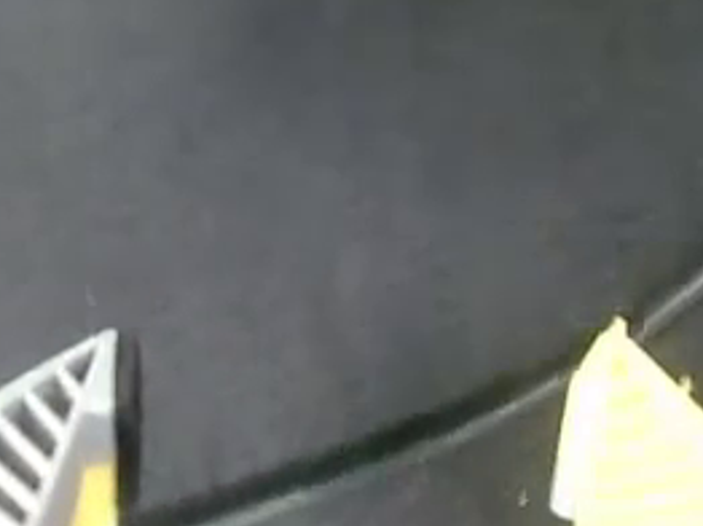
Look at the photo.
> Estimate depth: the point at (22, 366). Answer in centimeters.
16.0
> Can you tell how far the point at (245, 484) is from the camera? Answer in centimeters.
16.5
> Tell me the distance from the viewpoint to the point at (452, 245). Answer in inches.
6.2
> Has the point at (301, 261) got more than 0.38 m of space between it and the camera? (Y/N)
N
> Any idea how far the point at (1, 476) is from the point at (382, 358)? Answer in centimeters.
6.8
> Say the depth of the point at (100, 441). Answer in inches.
4.5
